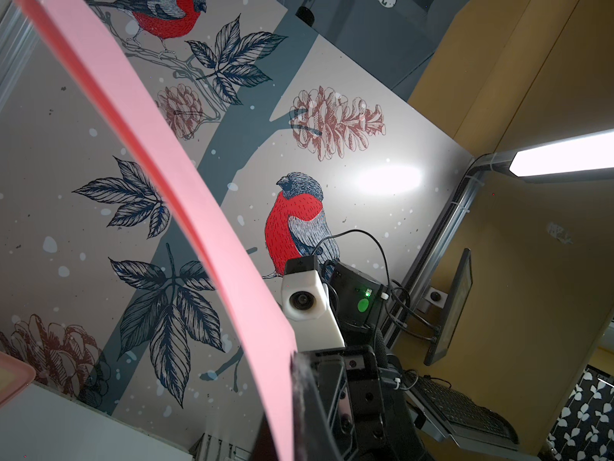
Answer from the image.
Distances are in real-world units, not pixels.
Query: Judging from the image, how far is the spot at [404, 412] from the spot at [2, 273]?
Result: Approximately 80.0 cm
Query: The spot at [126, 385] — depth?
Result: Approximately 59.3 cm
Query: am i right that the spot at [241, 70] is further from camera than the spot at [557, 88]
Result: No
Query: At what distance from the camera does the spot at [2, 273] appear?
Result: Approximately 51.9 cm
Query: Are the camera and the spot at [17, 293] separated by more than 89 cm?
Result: No
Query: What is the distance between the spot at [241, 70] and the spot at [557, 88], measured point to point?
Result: Approximately 93.8 cm
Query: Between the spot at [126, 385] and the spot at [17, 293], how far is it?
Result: Approximately 30.5 cm
